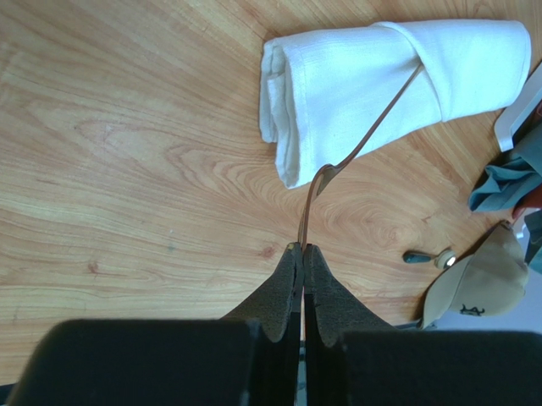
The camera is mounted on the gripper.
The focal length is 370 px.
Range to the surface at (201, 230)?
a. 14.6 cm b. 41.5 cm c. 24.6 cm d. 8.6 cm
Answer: c
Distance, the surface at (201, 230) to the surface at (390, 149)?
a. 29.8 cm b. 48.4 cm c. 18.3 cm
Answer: c
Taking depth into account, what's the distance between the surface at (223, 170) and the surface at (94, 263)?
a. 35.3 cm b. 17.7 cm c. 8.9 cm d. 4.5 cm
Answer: c
